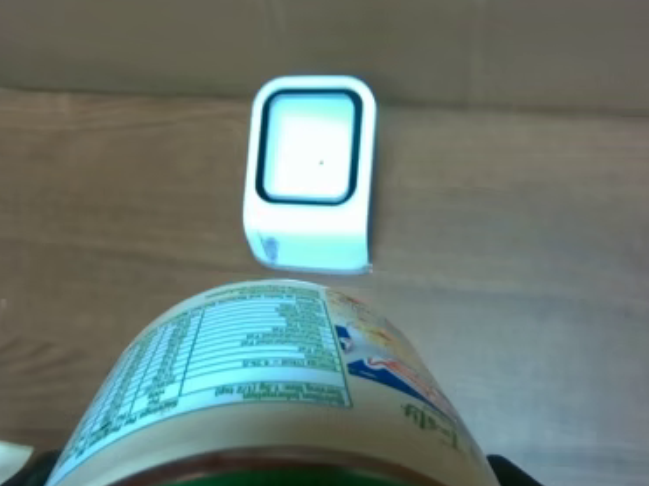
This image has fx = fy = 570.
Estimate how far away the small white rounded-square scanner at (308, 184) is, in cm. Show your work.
Physical size ≈ 13.8 cm
Endpoints: (305, 269), (313, 75)
Size in pixels = √((313 − 305)² + (269 − 75)²) = 194 px
Depth = focal length × physical size / size in pixels = 570 × 13.8 / 194 = 40.5 cm
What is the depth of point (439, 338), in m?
0.40
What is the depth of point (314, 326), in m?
0.09
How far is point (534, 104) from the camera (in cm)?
44.0
